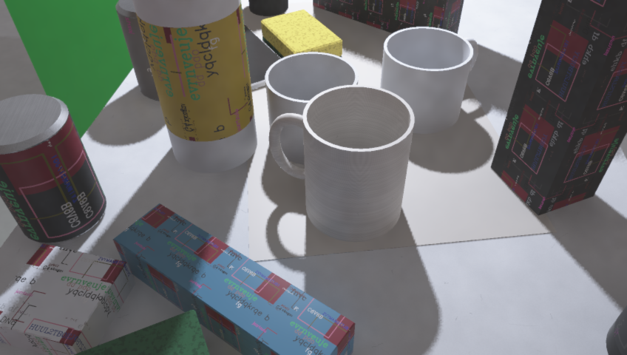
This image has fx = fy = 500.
How far is the mug seen at <429, 86> to the sponge seen at <299, 35> in centimeters? 21.6 cm
Checking: how far is the mug seen at <429, 86> from my camera right now in centimeters? 50.0 cm
Please give distance of pixel <240, 147> from the can seen at <46, 170>. In centimeters, please. 17.4 cm
Please determine whether the can seen at <46, 170> is closer to the camera than the sponge seen at <299, 35>. Write 1 for yes and 0 for no. 1
From the viewpoint of this shot, is pixel <424, 1> under 49 cm away? Write 1 for yes and 0 for no. 0
Pixel <240, 147> and pixel <163, 279>: which is further from the camera? pixel <240, 147>
Measure the straight-line distance from pixel <424, 1> to pixel <65, 218>. In centimeters, please. 48.9 cm
